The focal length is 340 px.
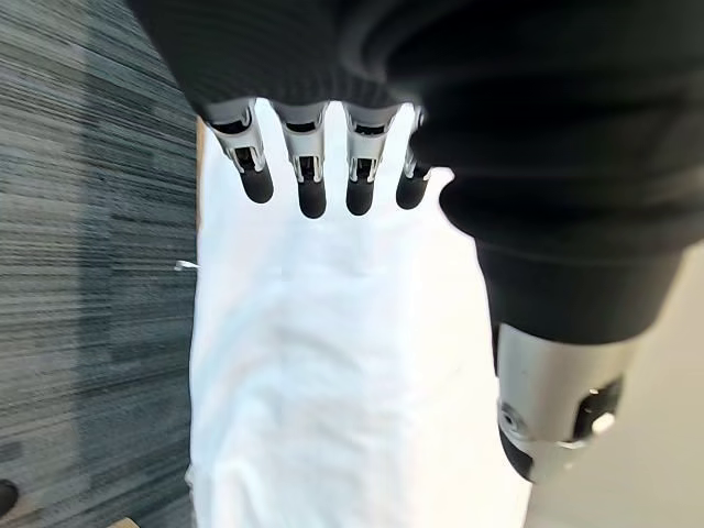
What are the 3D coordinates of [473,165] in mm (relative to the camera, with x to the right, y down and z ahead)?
(23, -24, 70)

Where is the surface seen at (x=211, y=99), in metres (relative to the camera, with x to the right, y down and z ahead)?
(-0.038, -0.047, 0.090)

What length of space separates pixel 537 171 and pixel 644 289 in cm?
3.3

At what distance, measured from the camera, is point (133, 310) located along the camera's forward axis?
2.229 ft

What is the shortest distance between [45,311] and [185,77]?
69.0cm

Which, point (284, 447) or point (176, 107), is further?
point (176, 107)

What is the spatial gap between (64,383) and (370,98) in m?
0.75

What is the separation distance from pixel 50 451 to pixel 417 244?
0.70 metres

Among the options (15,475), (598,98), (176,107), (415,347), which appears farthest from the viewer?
(176,107)

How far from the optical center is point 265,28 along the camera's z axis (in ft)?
0.21

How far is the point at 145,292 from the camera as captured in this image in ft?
2.28

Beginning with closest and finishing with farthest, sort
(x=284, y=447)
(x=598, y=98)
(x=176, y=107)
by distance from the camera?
1. (x=598, y=98)
2. (x=284, y=447)
3. (x=176, y=107)

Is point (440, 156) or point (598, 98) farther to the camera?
point (440, 156)

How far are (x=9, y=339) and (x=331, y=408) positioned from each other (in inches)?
22.02

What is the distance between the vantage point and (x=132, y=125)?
677mm

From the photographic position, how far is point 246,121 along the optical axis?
116mm

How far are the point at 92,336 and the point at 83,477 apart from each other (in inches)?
9.98

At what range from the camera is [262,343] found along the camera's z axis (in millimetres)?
355

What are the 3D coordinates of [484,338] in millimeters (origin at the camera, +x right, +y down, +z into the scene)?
(126, 57, 345)

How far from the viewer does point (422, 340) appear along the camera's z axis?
1.002 ft

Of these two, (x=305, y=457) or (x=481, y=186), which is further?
(x=305, y=457)

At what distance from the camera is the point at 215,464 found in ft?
1.21

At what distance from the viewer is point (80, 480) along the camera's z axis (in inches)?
23.91
